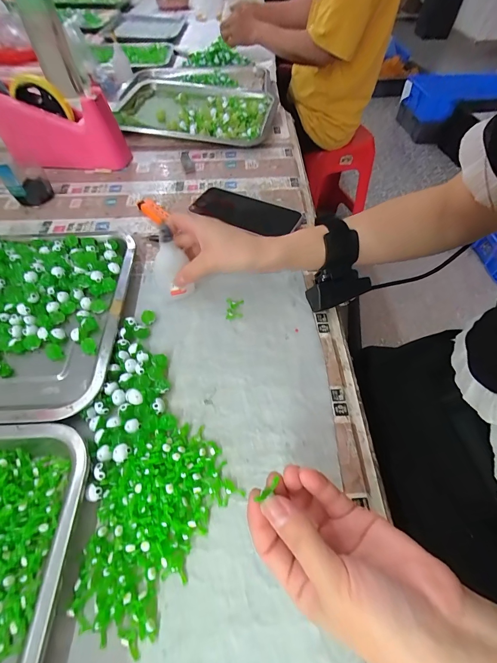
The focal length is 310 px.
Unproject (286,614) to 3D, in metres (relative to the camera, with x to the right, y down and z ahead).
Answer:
(0.026, 0.193, 0.212)

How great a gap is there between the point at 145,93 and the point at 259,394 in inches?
29.25

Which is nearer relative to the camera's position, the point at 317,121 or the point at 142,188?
the point at 142,188

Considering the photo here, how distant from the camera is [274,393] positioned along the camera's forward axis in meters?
0.305

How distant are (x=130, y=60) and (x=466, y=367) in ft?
3.840

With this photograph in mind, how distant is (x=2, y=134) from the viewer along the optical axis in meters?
0.523

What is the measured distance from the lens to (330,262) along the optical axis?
336mm

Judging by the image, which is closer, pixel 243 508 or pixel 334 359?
pixel 243 508

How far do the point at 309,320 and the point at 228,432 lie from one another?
0.506 ft

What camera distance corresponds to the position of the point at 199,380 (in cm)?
31.7

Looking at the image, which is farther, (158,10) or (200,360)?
(158,10)

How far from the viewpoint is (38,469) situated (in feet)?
0.865

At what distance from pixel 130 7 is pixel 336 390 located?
1776 mm

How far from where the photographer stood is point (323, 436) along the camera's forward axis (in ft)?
0.927

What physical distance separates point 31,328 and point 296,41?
111.6cm

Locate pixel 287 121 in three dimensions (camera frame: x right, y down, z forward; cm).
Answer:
(8.3, -44.1, 65.4)

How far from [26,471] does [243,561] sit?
0.193 meters

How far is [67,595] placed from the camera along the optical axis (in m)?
0.219

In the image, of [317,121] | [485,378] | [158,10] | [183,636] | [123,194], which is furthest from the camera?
[158,10]

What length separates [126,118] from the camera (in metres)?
0.610

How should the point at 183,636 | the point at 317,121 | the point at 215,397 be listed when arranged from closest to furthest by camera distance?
1. the point at 183,636
2. the point at 215,397
3. the point at 317,121

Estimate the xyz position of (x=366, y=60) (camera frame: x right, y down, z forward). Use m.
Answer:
(0.345, -0.795, 0.913)

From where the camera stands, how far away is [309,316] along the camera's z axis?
35.8cm
